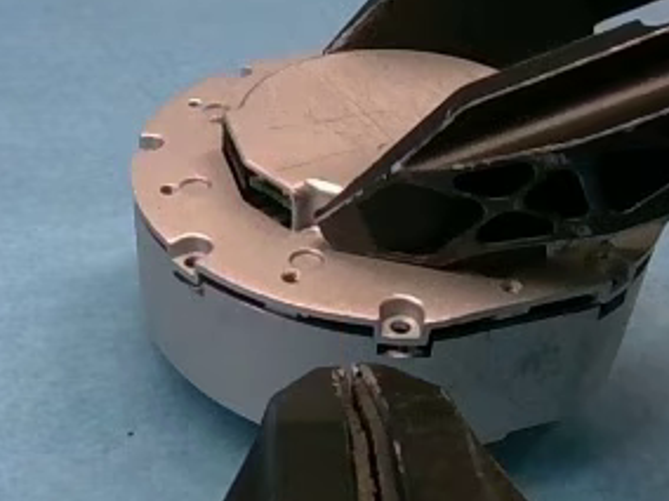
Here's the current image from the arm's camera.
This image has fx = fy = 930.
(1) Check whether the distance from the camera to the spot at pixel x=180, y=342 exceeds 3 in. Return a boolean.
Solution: true
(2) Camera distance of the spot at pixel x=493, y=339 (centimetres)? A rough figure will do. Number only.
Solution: 14
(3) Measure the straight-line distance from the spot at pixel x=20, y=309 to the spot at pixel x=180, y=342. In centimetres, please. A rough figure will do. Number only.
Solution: 6
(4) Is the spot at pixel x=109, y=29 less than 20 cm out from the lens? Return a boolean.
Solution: false
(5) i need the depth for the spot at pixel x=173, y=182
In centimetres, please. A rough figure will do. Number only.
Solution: 15
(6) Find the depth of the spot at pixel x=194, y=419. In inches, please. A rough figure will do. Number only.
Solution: 6
